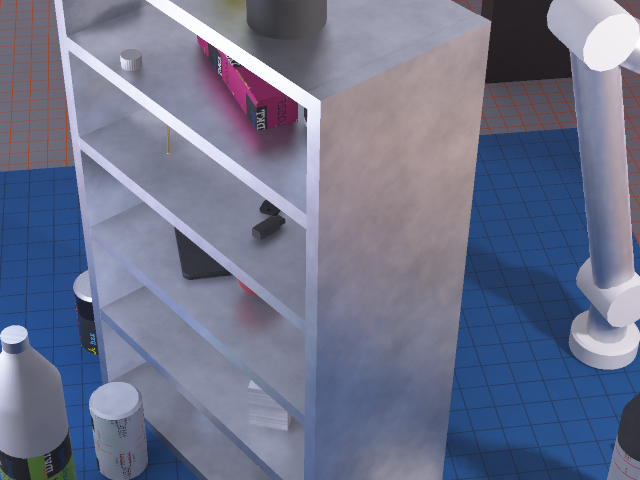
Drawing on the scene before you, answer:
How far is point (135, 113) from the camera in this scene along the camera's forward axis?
1642mm

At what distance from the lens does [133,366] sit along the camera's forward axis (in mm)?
1882

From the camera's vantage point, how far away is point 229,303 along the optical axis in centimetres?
158.4

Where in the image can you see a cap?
[131, 60]

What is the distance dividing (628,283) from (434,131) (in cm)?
62.8

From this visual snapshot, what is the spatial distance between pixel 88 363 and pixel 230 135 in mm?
656

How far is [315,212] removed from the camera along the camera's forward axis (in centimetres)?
125.9

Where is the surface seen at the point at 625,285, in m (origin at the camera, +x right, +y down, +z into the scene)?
(0.413, 0.061, 1.833)

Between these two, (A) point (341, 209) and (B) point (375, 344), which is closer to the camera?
(A) point (341, 209)

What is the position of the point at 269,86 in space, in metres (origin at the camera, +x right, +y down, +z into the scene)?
(-0.051, -0.155, 1.373)

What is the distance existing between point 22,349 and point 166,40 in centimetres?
38.0

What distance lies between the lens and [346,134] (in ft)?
4.015

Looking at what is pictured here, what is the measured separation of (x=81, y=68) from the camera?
5.094ft

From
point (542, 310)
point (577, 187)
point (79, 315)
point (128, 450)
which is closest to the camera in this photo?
point (128, 450)

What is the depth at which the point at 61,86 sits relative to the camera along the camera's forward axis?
4003mm

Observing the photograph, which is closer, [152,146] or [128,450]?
[152,146]

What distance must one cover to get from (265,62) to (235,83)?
0.189m

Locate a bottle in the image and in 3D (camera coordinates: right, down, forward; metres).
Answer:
(32, 414), at (-0.325, 0.197, 1.534)

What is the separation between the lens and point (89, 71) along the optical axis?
156.3cm
